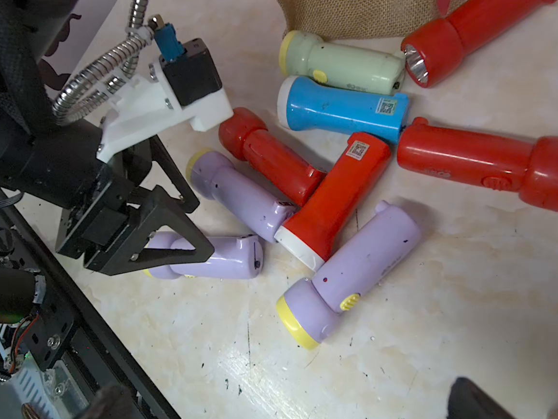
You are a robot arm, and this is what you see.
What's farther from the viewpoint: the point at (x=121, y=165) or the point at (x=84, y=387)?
The point at (x=84, y=387)
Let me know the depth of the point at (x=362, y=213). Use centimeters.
28.8 centimeters
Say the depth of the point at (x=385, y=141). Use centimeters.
28.5 centimeters
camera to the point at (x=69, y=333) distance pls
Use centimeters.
38.7 centimeters
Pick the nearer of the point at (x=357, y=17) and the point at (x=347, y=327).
The point at (x=347, y=327)
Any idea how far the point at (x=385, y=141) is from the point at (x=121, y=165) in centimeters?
21.1 centimeters
